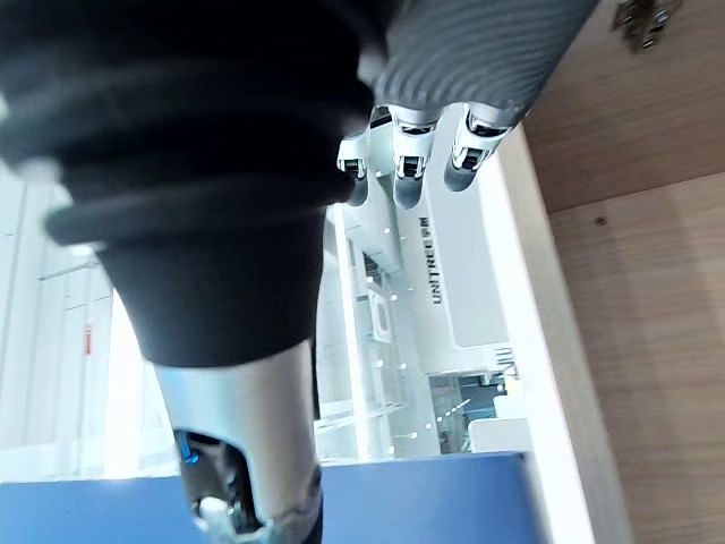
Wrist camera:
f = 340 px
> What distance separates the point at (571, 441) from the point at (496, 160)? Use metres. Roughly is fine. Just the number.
0.16
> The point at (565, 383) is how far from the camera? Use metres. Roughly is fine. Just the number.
0.15
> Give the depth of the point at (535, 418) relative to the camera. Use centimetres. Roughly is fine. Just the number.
16
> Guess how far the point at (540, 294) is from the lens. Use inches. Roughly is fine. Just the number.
7
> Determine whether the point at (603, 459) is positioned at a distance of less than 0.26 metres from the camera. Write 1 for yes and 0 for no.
1
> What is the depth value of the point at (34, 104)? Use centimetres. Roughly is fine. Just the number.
4
